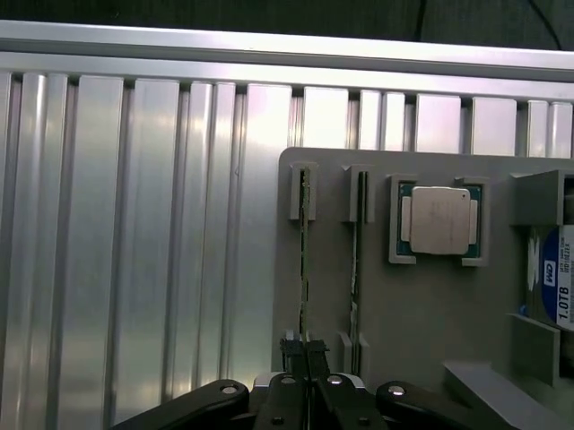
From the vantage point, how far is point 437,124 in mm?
248

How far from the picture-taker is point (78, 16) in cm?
108.3

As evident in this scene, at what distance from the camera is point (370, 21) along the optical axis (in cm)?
110.7

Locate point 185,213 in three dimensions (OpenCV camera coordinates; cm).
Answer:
(-7.0, -0.4, 24.5)

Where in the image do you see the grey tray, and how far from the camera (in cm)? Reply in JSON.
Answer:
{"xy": [421, 305], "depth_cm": 23.8}

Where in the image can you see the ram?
(306,233)

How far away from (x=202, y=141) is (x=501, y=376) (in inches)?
9.86

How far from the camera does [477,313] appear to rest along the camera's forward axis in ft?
0.782

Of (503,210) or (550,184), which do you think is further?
(503,210)

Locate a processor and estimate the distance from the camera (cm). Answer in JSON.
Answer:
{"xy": [439, 219], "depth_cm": 22.6}

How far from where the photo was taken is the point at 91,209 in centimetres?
24.4

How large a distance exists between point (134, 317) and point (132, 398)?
5.6 cm

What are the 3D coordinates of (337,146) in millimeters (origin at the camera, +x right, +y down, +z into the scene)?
(36, -51, 246)

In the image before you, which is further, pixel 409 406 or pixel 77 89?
pixel 77 89

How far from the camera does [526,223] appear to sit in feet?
0.744

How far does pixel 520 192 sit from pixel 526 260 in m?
0.047

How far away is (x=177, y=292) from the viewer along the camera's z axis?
0.799 ft

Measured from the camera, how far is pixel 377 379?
0.236 metres

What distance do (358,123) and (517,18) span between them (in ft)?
4.132
